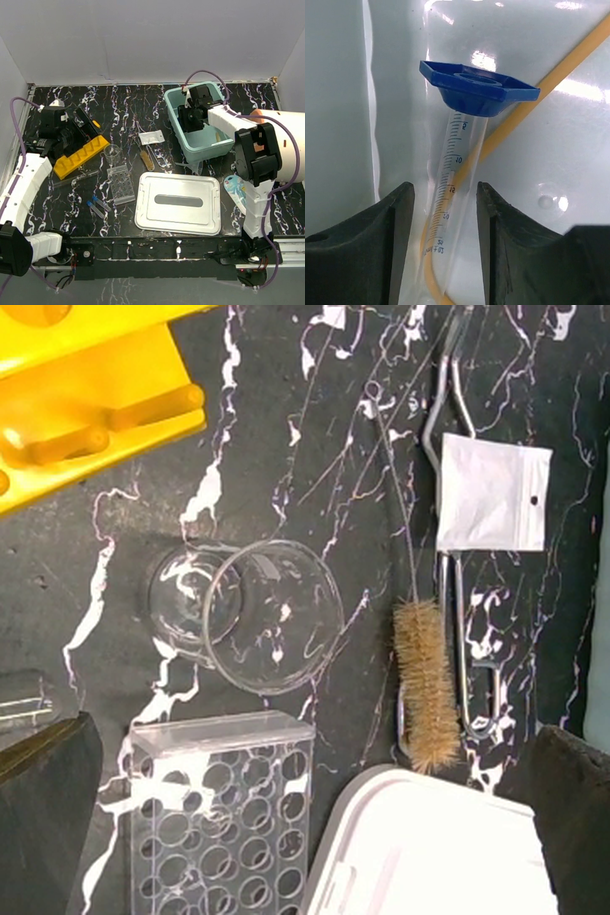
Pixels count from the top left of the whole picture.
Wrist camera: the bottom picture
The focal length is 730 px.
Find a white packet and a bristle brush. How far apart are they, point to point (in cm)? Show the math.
White packet: at (494, 495), depth: about 40.0 cm
Bristle brush: at (427, 685), depth: about 38.2 cm
Gap in the image plane: about 11.1 cm
Depth gap = 40.0 - 38.2 = 1.8 cm
Distance = sqrt(gap in the image plane^2 + depth gap^2) = sqrt(11.1^2 + 1.8^2) = 11.2 cm
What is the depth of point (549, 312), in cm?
41.2
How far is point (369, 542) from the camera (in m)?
0.37
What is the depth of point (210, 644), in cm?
33.0
